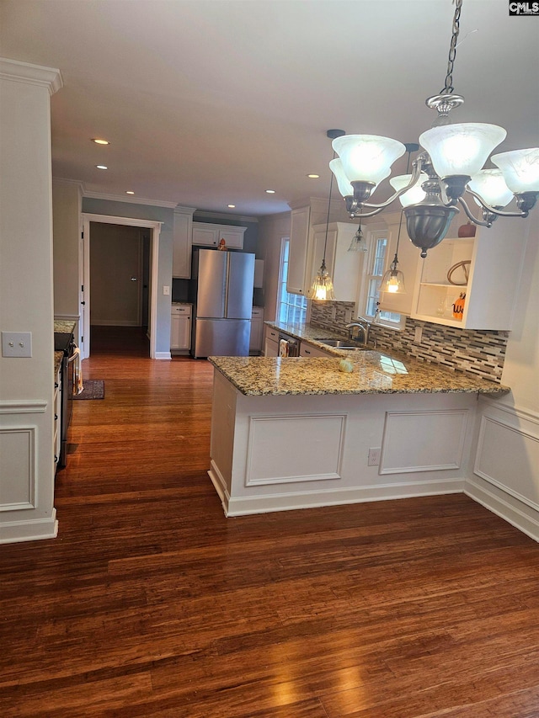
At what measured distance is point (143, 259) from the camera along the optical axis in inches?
407

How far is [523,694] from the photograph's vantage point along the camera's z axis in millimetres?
1805

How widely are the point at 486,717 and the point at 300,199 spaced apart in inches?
196

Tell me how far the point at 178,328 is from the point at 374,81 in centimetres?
610

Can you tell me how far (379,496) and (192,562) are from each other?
4.83 ft

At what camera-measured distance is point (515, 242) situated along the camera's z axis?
3.06 meters

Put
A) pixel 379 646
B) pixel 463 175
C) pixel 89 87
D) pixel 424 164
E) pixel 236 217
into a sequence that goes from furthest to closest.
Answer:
pixel 236 217 → pixel 89 87 → pixel 379 646 → pixel 424 164 → pixel 463 175

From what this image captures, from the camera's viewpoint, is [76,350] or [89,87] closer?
[89,87]

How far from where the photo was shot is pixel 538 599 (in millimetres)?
2373

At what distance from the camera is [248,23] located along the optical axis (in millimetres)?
1657

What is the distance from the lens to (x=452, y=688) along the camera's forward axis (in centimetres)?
181

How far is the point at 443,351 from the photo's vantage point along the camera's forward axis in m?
3.84

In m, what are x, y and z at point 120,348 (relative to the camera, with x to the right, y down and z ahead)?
(-2.57, -0.19, 8.04)

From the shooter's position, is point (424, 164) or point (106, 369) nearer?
point (424, 164)

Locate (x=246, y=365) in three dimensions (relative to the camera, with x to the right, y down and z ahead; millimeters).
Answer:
(-158, 46, 3182)

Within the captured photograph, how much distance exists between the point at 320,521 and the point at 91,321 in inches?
346

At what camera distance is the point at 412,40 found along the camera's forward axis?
170 cm

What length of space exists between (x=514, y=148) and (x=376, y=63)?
132 cm

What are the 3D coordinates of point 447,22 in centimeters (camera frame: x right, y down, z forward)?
(60, -113, 157)

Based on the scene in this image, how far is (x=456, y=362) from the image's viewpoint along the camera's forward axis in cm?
367

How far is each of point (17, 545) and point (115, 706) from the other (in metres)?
1.21

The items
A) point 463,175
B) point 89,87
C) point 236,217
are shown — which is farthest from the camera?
point 236,217

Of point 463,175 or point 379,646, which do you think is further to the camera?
point 379,646
